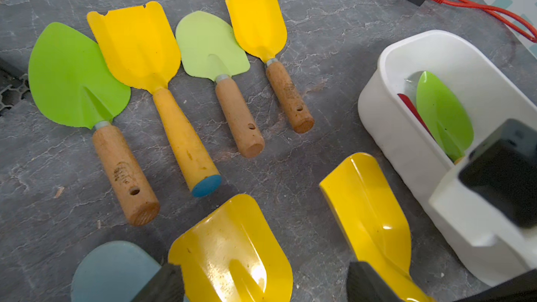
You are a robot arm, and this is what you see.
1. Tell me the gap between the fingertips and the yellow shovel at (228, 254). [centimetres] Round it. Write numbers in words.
Ten centimetres.
